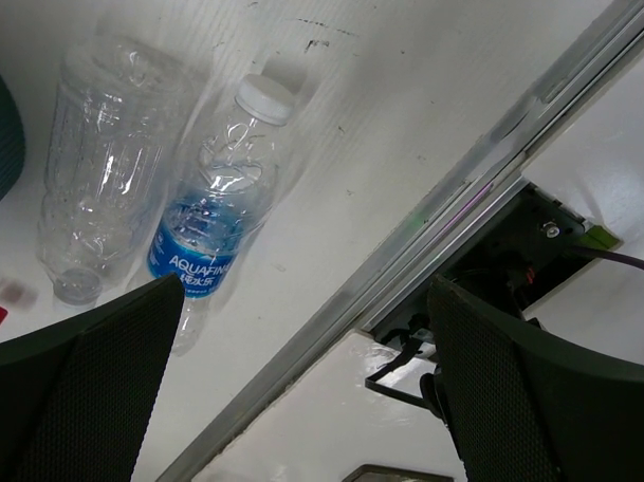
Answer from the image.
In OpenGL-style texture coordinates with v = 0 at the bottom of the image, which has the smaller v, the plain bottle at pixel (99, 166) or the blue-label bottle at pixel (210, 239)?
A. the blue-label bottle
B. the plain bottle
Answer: A.
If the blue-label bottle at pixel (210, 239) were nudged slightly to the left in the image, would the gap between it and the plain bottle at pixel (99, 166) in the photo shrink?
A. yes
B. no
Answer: A.
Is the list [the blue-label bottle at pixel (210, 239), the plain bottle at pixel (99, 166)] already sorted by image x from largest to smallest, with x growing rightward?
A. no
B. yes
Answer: B.
